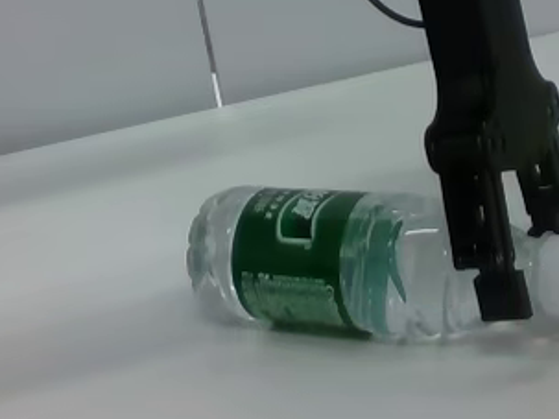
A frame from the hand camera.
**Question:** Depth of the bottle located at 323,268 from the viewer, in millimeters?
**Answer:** ~459 millimeters.

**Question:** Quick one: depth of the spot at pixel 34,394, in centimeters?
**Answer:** ~48.9 centimeters.

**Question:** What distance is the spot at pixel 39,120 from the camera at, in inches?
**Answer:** ~34.4 inches.

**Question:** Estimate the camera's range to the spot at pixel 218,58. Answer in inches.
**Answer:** ~35.1 inches.

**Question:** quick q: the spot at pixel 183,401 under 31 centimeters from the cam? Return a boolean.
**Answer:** False

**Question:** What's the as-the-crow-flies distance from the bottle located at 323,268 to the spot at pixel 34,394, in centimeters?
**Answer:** ~13.6 centimeters.

